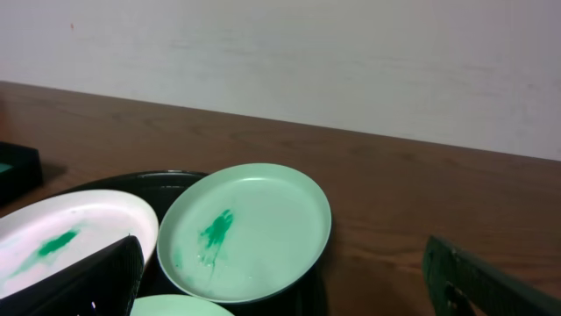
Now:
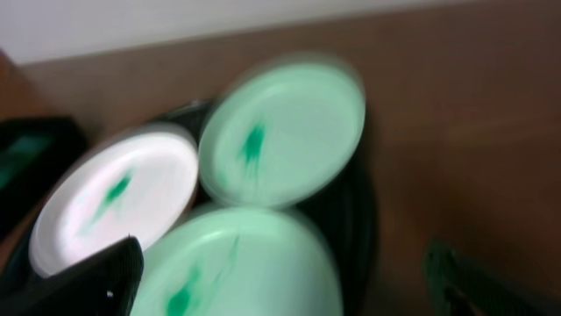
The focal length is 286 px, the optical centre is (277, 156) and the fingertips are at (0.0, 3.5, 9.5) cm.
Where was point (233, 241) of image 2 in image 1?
out of view
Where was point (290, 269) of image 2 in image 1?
out of view
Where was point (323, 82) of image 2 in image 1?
[298, 187]
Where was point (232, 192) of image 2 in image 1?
[184, 275]
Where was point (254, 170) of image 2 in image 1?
[213, 257]
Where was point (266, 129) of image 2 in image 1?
[234, 217]
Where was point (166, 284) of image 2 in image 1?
out of view
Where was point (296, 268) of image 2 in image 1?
out of view
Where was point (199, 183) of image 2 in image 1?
[151, 257]
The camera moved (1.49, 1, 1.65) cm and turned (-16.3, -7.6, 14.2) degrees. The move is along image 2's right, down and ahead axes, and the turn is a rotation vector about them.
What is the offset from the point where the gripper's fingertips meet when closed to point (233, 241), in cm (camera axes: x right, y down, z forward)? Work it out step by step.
Match in image 1: out of view, so can't triangulate
Estimated depth ~ 24.5 cm
Right of the camera = (x - centre x) * depth / focal length = (233 - 277) * 24.5 / 286 = -3.8 cm
Down from the camera = (y - centre y) * depth / focal length = (241 - 156) * 24.5 / 286 = 7.3 cm
Offset = (right, down, depth) - fingertips = (-3.8, 7.3, 24.5) - (0.0, 3.5, 9.5) = (-3.8, 3.8, 15.0) cm
Would closing now pinch that exact spot? no
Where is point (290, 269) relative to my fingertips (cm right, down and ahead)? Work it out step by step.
Match in image 1: out of view, so can't triangulate
Estimated depth ~ 21.1 cm
Right of the camera = (x - centre x) * depth / focal length = (290 - 277) * 21.1 / 286 = 1.0 cm
Down from the camera = (y - centre y) * depth / focal length = (269 - 156) * 21.1 / 286 = 8.3 cm
Offset = (right, down, depth) - fingertips = (1.0, 8.3, 21.1) - (0.0, 3.5, 9.5) = (1.0, 4.8, 11.6) cm
Would closing now pinch that exact spot? no
